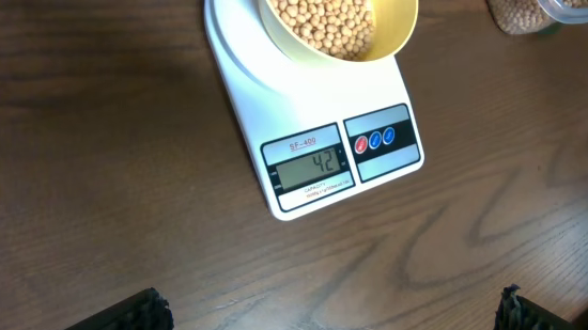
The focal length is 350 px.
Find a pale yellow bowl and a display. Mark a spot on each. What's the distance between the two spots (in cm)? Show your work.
Pale yellow bowl: pixel (307, 55), depth ~ 22.4 cm
Display: pixel (316, 165), depth ~ 27.9 cm
Difference across the image ~ 6.7 cm
Depth difference = 27.9 - 22.4 = 5.5 cm
Total distance = sqrt(difference across the image**2 + depth difference**2) = sqrt(6.7**2 + 5.5**2) = 8.7 cm
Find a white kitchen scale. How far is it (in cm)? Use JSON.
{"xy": [326, 119], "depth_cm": 28.2}
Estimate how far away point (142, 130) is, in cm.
25.0
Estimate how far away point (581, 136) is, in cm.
44.3
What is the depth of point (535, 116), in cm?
41.2
